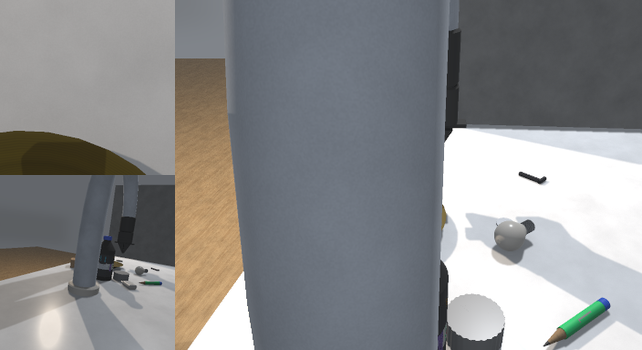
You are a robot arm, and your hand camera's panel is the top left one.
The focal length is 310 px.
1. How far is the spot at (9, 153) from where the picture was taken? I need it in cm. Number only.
17.3
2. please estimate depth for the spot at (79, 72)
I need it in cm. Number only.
17.5
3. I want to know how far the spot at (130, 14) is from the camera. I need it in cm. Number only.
16.5
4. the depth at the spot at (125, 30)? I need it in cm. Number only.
16.7
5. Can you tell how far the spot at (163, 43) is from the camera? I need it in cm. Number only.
16.4
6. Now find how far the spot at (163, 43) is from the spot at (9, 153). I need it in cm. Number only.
10.1
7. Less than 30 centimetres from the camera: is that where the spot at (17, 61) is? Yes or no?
yes
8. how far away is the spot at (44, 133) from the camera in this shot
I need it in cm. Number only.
16.3
